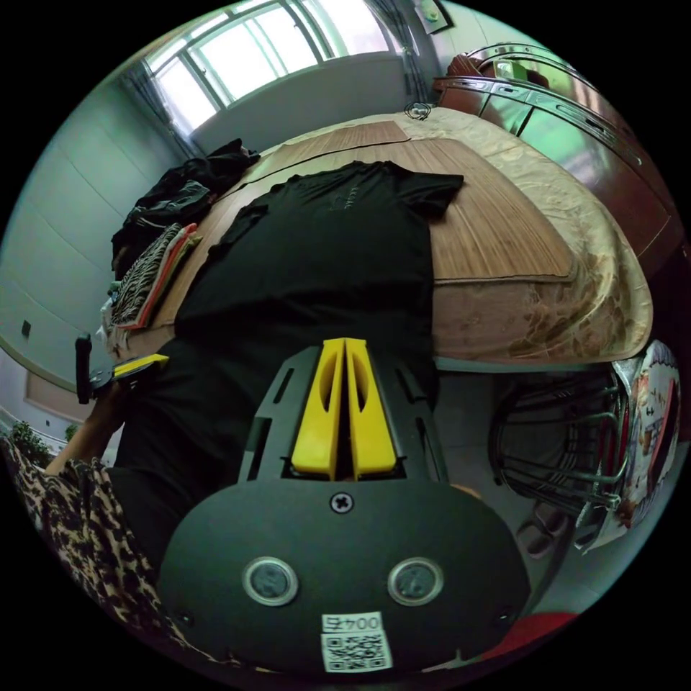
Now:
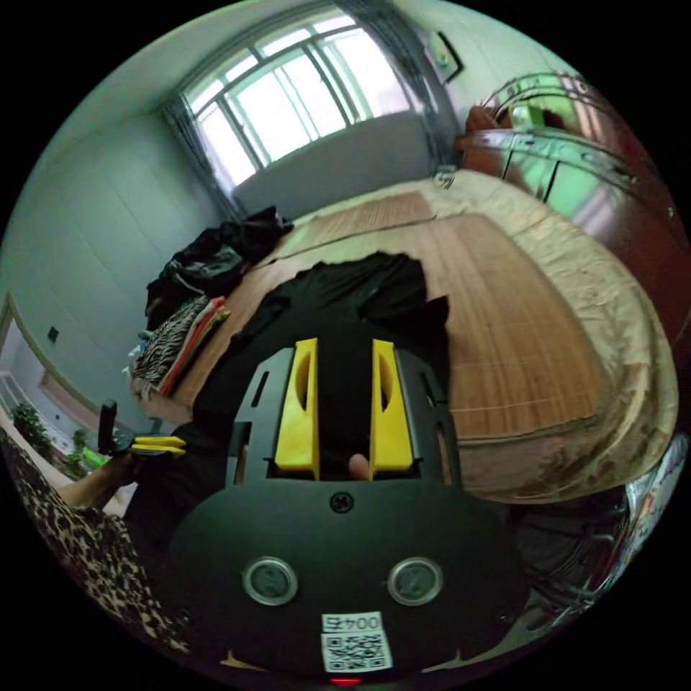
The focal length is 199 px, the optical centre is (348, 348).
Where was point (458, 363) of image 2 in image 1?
[437, 229]
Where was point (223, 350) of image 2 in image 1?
[201, 263]
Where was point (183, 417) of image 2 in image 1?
[164, 338]
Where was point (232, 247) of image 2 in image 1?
[198, 180]
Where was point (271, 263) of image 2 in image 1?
[241, 188]
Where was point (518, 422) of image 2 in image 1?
[498, 269]
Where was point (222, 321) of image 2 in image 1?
[195, 245]
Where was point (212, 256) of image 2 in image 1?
[178, 192]
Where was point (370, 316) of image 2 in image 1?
[353, 205]
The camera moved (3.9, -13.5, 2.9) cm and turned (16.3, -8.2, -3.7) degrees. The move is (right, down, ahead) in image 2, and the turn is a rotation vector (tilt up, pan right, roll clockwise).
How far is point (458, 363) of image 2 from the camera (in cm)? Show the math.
In image 1: (437, 229)
Lens distortion: too large to triangulate
Depth by eye: about 29.3 cm
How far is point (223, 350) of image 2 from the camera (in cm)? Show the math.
In image 1: (201, 263)
Lens distortion: too large to triangulate
Depth by eye: about 59.6 cm
